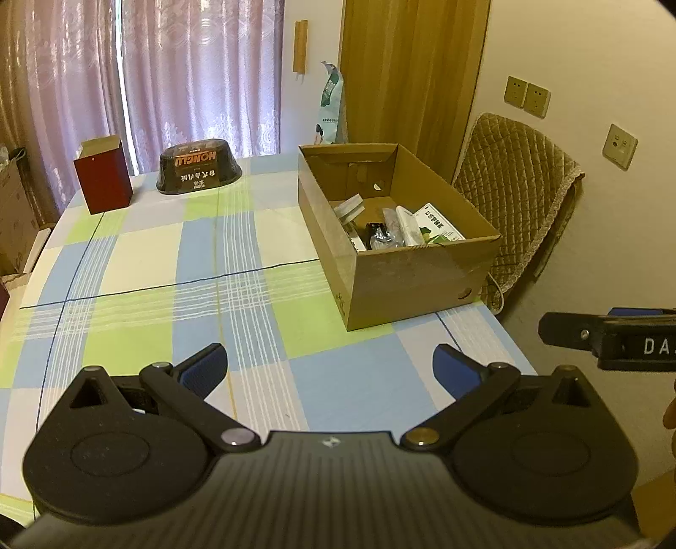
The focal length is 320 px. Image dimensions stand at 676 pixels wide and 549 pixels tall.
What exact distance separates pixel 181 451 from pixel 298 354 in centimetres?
33.3

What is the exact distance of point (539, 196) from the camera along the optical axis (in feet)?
2.248

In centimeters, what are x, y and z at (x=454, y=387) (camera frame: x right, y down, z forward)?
(4.9, 4.7, 11.1)

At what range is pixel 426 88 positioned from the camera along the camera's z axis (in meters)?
0.830

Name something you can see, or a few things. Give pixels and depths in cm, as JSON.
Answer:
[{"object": "checked tablecloth", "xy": [178, 270], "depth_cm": 47.2}, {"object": "cardboard box", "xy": [405, 278], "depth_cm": 36.7}, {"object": "dark red box", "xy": [104, 178], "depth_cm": 53.3}, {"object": "upturned black bowl", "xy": [198, 167], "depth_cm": 63.7}]

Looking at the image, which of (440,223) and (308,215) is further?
(308,215)

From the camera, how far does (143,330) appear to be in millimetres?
377

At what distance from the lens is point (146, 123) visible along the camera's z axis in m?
1.287

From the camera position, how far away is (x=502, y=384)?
77 mm

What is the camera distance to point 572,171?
1.876ft

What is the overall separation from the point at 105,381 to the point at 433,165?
1.139 metres

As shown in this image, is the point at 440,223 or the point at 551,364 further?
the point at 551,364

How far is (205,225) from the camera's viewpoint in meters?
0.565

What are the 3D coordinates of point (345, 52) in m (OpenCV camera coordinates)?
(0.039, -0.575, 0.696)

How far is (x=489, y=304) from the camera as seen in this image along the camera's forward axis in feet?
2.845

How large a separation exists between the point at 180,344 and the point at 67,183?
161.7 centimetres

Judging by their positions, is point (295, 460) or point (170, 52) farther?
point (170, 52)

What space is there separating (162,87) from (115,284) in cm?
129.4
